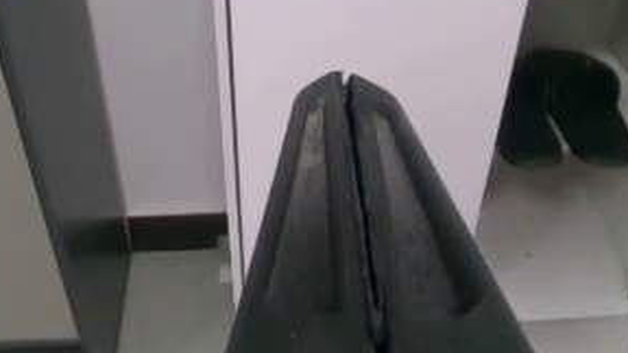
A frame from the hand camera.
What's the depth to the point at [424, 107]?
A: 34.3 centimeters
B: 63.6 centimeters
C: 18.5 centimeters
B
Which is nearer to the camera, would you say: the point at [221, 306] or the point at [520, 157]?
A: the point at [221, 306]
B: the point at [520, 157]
B
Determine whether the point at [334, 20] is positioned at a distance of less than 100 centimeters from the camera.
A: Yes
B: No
A
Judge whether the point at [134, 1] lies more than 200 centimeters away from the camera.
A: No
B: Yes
A
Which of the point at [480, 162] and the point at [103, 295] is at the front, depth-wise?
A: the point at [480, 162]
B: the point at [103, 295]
A
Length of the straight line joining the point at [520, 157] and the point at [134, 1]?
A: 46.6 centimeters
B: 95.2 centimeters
A
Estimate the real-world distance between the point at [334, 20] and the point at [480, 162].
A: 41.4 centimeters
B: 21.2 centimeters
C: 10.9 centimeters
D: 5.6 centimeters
B
